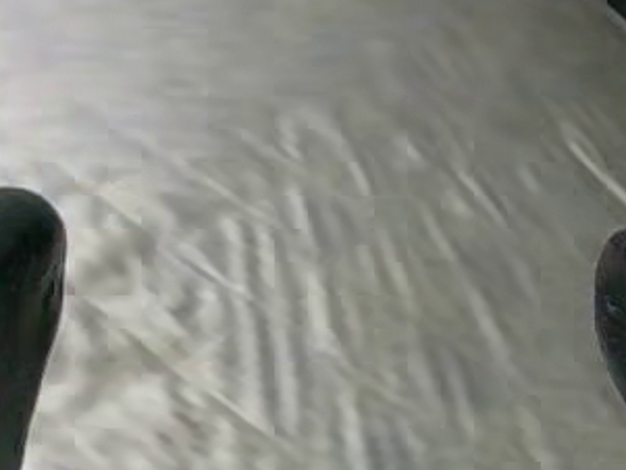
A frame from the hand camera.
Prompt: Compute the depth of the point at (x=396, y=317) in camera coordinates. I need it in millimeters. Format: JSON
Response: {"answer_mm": 714}

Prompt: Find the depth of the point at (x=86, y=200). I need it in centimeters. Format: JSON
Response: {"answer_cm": 73.0}

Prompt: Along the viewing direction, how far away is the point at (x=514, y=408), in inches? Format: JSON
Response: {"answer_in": 26.2}

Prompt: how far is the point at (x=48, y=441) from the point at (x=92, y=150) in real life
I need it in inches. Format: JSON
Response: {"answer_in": 13.2}

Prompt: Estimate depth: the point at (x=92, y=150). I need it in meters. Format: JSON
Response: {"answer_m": 0.789}

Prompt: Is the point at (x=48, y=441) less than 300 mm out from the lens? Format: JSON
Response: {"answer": false}

